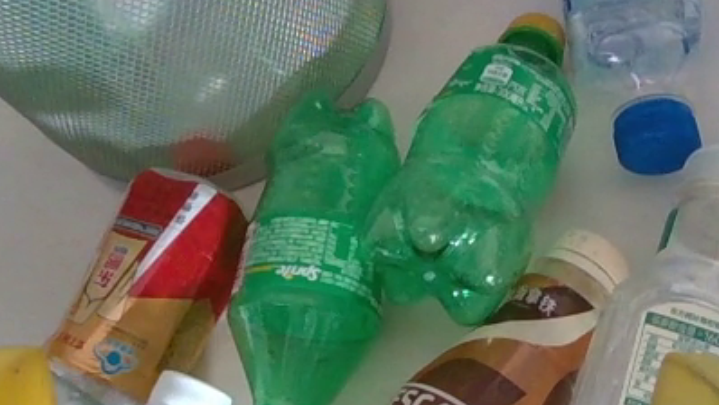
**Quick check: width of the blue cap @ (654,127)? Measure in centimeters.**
Approximately 3.3 centimeters.

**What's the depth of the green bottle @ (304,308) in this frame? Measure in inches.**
Depth: 10.4 inches.

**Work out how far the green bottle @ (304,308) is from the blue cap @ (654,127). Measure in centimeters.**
I'd say 15.5 centimeters.

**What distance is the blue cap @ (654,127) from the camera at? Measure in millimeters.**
The camera is 282 millimeters from the blue cap @ (654,127).

